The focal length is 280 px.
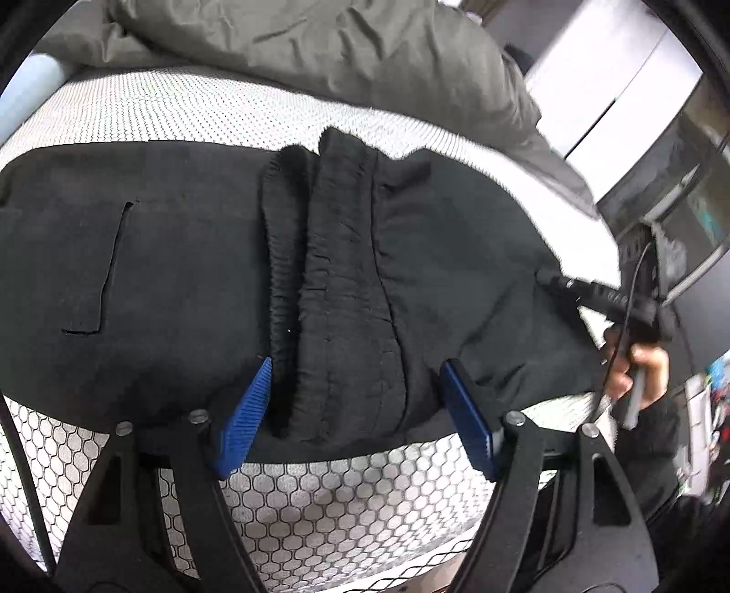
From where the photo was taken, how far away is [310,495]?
126mm

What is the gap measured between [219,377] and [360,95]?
1.639 ft

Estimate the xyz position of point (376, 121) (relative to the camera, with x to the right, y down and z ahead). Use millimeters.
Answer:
(32, -285, 415)

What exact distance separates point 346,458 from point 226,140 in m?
0.313

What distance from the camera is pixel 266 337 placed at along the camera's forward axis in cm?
14.8

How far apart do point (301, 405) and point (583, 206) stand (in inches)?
39.58

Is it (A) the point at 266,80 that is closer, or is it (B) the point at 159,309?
(B) the point at 159,309

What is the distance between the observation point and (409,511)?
0.457 feet

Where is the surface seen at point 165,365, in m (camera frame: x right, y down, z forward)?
(-0.100, 0.040, 0.118)

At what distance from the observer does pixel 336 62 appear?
365 millimetres

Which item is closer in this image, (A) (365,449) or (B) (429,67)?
(A) (365,449)

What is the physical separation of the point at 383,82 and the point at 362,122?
113 mm

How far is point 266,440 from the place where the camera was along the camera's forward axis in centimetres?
12.3

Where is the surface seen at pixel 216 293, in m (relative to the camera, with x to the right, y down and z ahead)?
(-0.080, 0.003, 0.145)

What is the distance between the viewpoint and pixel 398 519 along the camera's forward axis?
0.134m

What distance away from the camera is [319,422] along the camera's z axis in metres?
0.120

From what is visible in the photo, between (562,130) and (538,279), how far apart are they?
95.47 inches

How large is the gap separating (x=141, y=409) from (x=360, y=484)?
132 millimetres

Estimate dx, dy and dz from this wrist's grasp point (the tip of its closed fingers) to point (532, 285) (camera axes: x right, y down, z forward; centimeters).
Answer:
(17.7, -3.8, 11.2)

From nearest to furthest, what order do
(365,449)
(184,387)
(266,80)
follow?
(184,387)
(365,449)
(266,80)

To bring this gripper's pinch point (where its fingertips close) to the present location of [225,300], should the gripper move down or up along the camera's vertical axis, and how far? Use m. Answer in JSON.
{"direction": "up", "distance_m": 0.028}

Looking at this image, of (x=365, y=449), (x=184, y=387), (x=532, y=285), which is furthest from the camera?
(x=532, y=285)

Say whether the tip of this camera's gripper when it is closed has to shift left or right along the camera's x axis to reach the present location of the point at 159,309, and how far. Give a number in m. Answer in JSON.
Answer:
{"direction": "left", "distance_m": 0.109}

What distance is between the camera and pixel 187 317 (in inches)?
5.23

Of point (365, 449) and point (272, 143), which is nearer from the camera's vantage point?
point (365, 449)

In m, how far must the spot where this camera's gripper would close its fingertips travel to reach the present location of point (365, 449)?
0.063

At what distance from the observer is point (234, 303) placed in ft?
0.485
